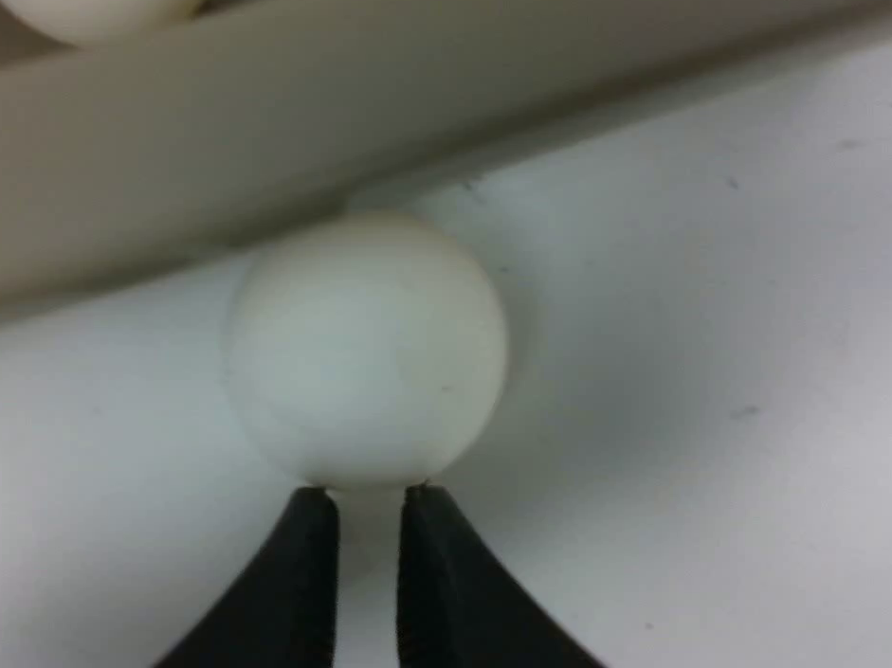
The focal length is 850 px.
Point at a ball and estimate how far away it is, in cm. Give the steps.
Pixel: (365, 339)
Edge pixels: (226, 356), (507, 346)
Size in the image = √((507 − 226)² + (356 − 346)²) = 281 px
Actual size ≈ 4.6 cm
Distance = focal length × actual size / size in the image = 850 × 4.6 / 281 = 13.9 cm
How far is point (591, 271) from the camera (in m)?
0.151
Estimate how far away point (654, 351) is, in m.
0.147
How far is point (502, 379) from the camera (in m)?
0.142
